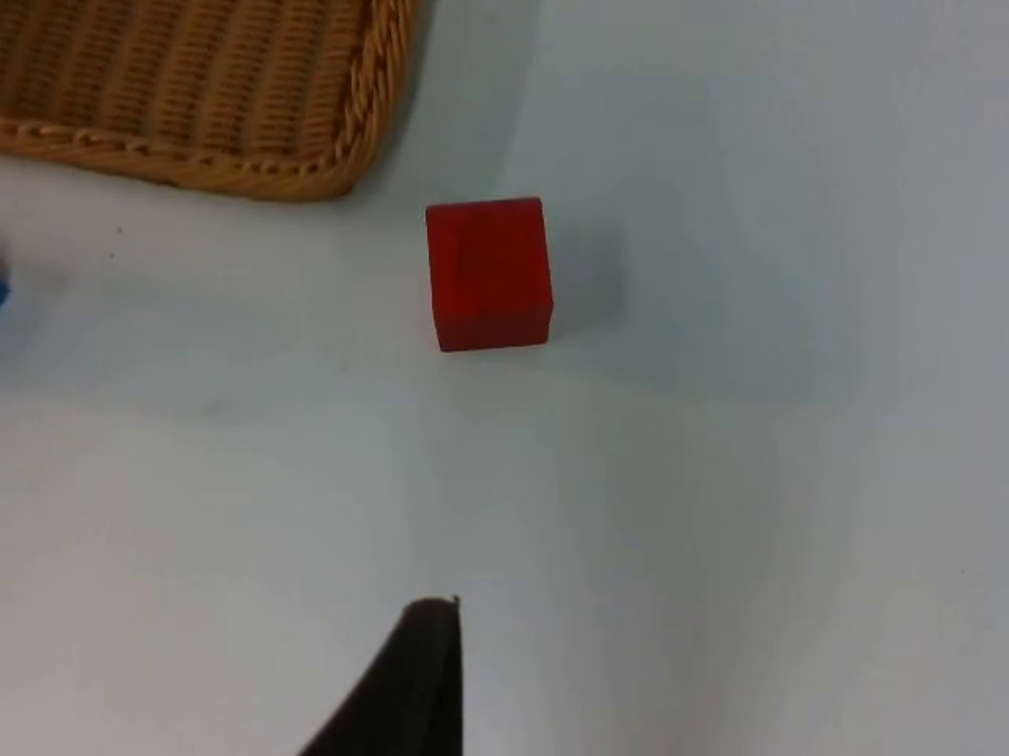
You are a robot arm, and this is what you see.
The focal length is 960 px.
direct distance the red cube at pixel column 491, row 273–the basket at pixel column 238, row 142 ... 148 mm
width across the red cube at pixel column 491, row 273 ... 48 mm
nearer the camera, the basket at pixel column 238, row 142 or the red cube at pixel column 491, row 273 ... The red cube
